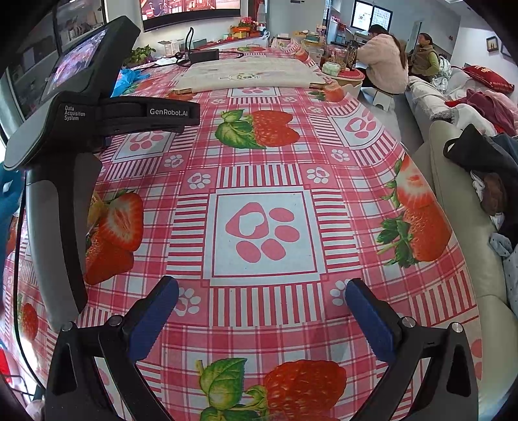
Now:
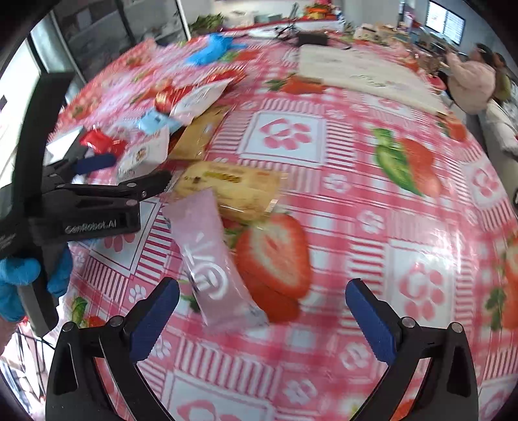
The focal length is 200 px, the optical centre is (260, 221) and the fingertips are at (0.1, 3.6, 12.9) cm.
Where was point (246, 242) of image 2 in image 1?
[105, 217]
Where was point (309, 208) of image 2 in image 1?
[148, 184]
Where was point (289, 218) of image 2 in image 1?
[134, 194]
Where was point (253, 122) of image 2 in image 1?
[128, 136]
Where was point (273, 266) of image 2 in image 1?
[118, 229]
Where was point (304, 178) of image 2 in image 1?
[150, 165]
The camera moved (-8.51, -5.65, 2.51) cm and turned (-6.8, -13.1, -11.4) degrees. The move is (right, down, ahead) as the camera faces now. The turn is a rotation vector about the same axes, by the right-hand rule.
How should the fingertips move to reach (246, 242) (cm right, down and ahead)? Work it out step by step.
In image 1: (105, 217)
Lens distortion: too large to triangulate
Depth by eye ≈ 13.1 cm
Right of the camera = (x - centre x) × depth / focal length = (246 - 260) × 13.1 / 200 = -0.9 cm
Down from the camera = (y - centre y) × depth / focal length = (242 - 221) × 13.1 / 200 = 1.4 cm
Offset = (right, down, depth) - fingertips = (-0.9, 1.4, 13.1) - (0.1, 3.6, 12.9) = (-1.0, -2.2, 0.2) cm
Between the fingers? no
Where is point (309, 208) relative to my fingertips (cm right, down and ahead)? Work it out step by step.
In image 1: (148, 184)
Lens distortion: too large to triangulate
Depth by eye ≈ 13.7 cm
Right of the camera = (x - centre x) × depth / focal length = (309 - 260) × 13.7 / 200 = 3.4 cm
Down from the camera = (y - centre y) × depth / focal length = (208 - 221) × 13.7 / 200 = -0.9 cm
Offset = (right, down, depth) - fingertips = (3.4, -0.9, 13.7) - (0.1, 3.6, 12.9) = (3.3, -4.5, 0.8) cm
Between the fingers? no
